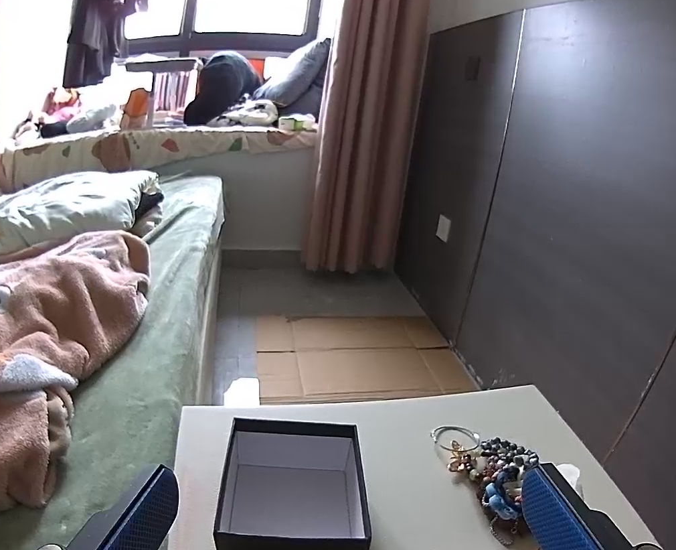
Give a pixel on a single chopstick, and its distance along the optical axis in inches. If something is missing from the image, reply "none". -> none
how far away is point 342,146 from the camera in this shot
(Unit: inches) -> Roughly 63.2 inches.
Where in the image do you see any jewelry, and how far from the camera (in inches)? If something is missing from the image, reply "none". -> 485,470, 13.0 inches
